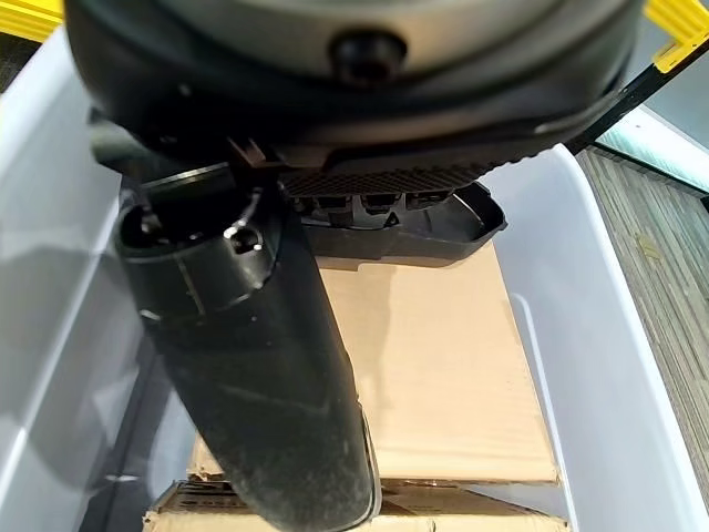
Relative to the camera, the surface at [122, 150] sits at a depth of 2.2 inches.
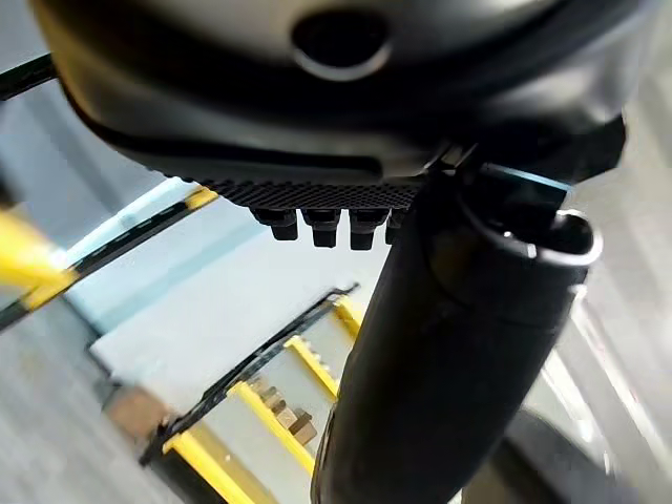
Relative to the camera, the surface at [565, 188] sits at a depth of 2.4 inches.
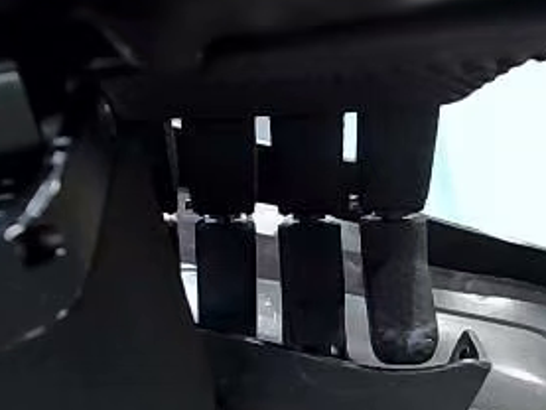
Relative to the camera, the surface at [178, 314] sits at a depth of 3.0 inches.
